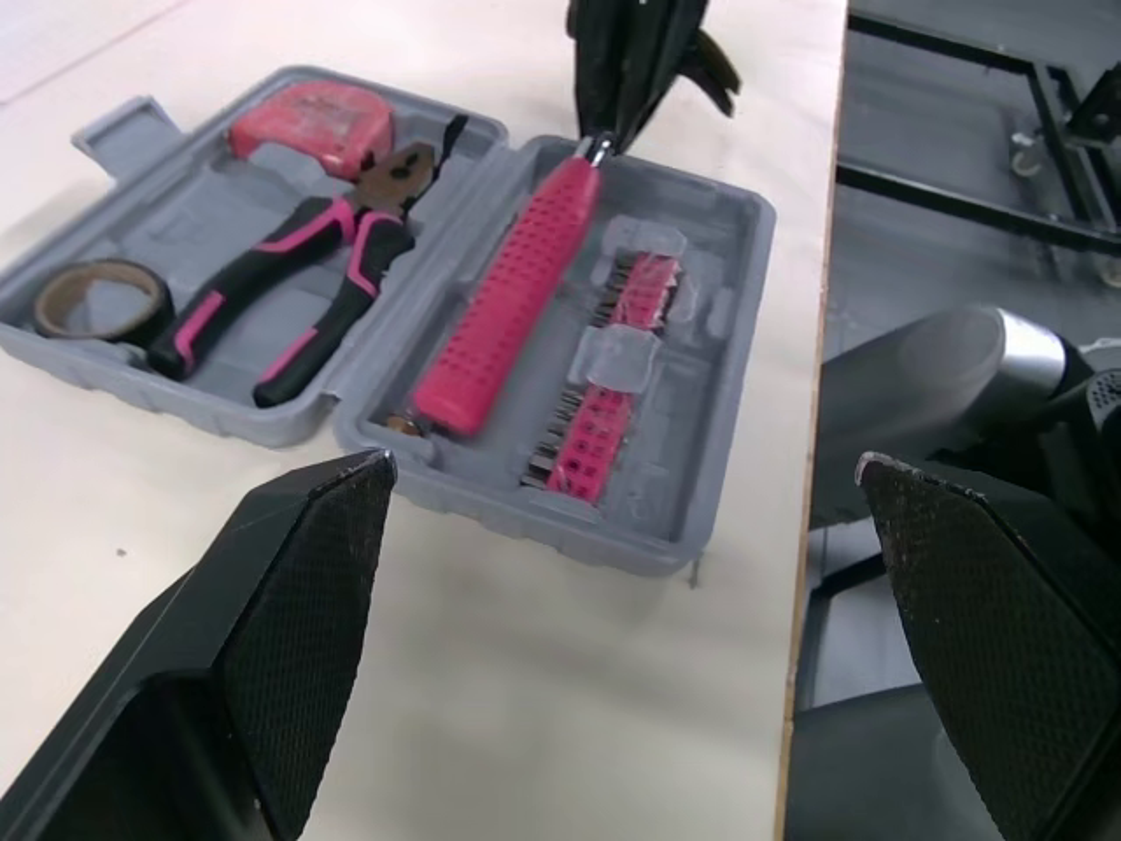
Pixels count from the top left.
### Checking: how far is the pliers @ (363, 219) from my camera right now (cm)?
26.7 centimeters

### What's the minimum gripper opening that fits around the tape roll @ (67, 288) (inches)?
1.7 inches

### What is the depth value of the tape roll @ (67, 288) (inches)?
9.1 inches

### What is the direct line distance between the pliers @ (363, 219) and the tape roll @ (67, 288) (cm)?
10.4 centimeters

